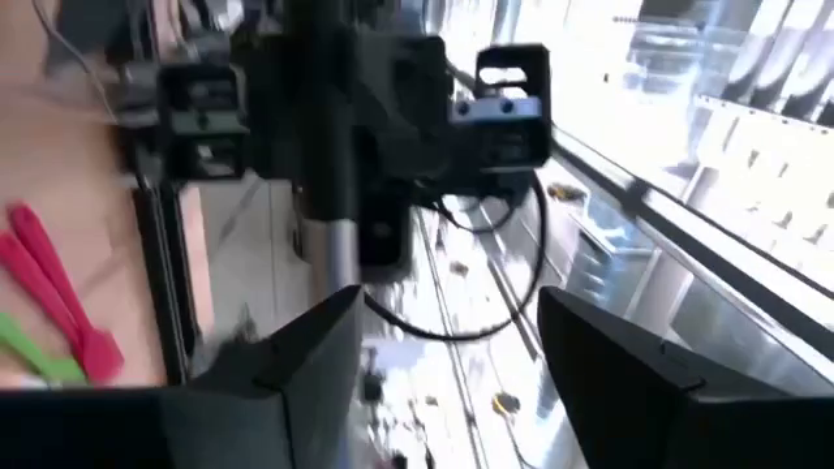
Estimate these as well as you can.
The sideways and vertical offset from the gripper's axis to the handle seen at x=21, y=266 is 30.5 cm left and 7.9 cm down.
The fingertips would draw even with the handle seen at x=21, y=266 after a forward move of 18.7 cm.
